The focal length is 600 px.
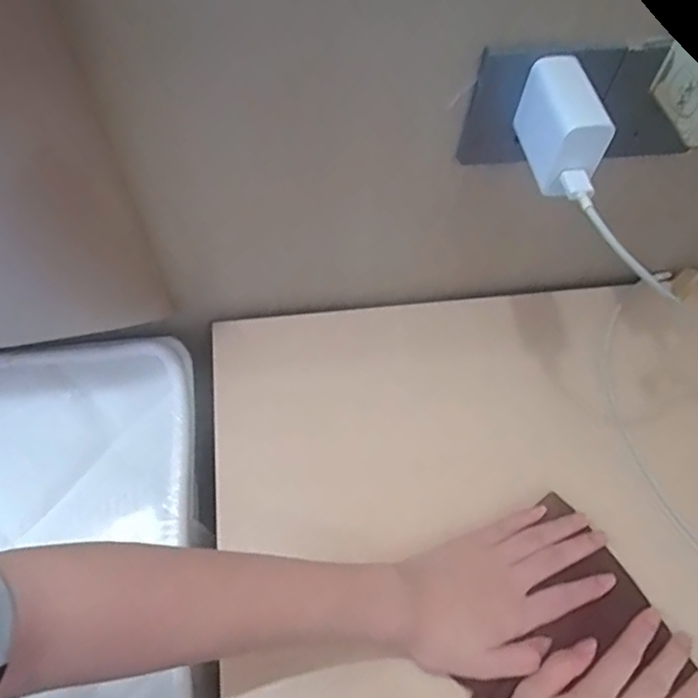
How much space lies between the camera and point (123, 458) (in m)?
0.464

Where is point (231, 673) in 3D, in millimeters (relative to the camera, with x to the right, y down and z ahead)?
(-77, 211, 391)

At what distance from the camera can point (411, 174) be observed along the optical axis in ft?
1.443

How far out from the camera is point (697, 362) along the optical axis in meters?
0.514

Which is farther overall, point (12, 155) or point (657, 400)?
point (657, 400)

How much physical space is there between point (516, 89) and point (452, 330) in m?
0.213

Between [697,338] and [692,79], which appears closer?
[692,79]

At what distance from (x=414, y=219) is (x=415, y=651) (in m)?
0.309

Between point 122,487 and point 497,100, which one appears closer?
point 497,100

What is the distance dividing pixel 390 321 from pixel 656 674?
31.9 centimetres

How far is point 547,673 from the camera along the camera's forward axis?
383 mm

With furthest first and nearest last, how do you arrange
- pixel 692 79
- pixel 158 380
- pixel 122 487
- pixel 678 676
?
pixel 158 380 > pixel 122 487 > pixel 678 676 > pixel 692 79

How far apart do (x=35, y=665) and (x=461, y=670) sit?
0.819 feet

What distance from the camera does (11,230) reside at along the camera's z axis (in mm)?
422

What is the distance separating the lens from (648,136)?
1.350 ft

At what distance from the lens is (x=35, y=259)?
462 mm

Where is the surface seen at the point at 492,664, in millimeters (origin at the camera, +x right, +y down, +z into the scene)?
(92, 201, 384)

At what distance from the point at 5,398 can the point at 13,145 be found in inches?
8.51

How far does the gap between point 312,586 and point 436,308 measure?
0.280 m

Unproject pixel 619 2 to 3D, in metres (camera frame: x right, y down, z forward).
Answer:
(0.158, -0.202, 0.346)

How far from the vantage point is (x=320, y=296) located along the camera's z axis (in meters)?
0.525

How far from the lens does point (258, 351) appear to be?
0.506 metres

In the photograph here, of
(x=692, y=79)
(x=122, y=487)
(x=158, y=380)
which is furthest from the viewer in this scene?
(x=158, y=380)
